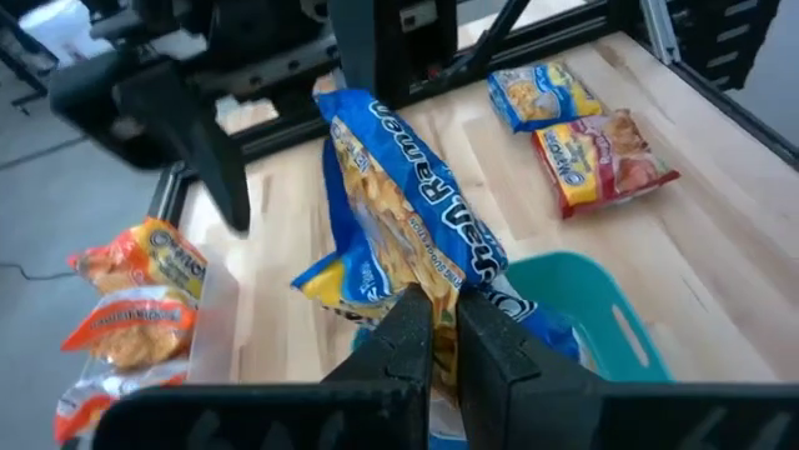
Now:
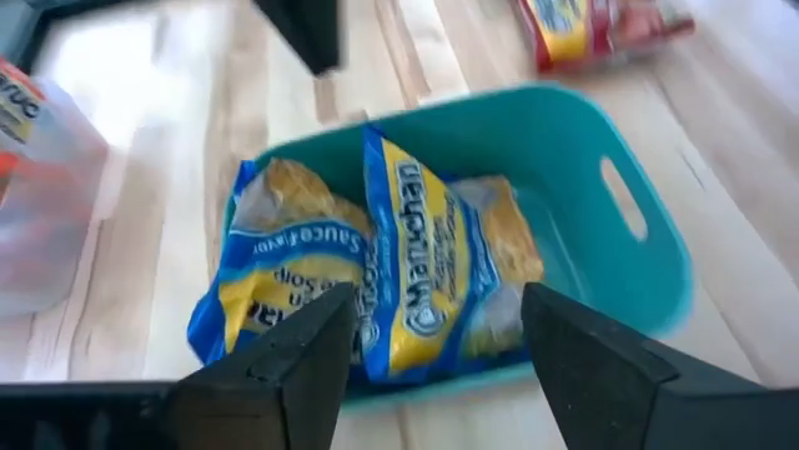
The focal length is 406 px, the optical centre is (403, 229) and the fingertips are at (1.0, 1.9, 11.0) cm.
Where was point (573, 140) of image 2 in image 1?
[591, 289]
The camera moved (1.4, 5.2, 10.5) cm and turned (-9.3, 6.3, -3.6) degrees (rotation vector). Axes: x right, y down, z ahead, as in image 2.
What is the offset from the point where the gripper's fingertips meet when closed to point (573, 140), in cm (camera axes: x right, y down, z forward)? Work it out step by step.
In image 1: (591, 289)
Lens distortion: small
Corrected for the turn = (591, 289) rotated by (9.3, -6.3, 3.6) degrees = (535, 231)
Disparity in y = 231 - 140 = 91 px
Pixels from centre = 231 - 229 = 2 px
Depth = (focal length × move down - pixels from centre × move ahead) / disparity = (406 × 5.2 - 2 × 10.5) / 91 = (2111.2 - 21) / 91 = 2090.2 / 91 = 23.0 cm
Right of the camera = (x - centre x) × depth / focal length = (573 - 403) × 23.0 / 406 = 9.6 cm
Down from the camera = (y - centre y) × depth / focal length = (140 - 229) × 23.0 / 406 = -5.0 cm
Offset = (right, down, depth) - fingertips = (9.6, -5.0, 23.0) - (1.0, 1.9, 11.0) = (8.6, -6.9, 12.0) cm
Would the fingertips close on that exact spot? no
